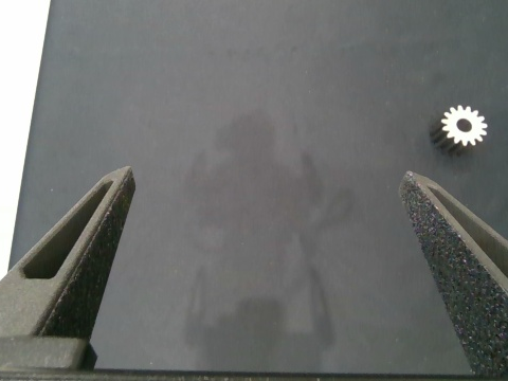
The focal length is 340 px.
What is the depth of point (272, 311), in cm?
32.0
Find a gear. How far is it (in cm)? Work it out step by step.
Position in the image: (456, 133)
Opposite edges: (445, 151), (475, 110)
Size in the image = √((475 − 445)² + (151 − 110)²) = 51 px
Real size ≈ 4.8 cm
Depth = focal length × real size ÷ size in the image = 340 × 4.8 ÷ 51 = 32.0 cm
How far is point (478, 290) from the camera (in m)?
0.08
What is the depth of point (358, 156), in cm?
35.5
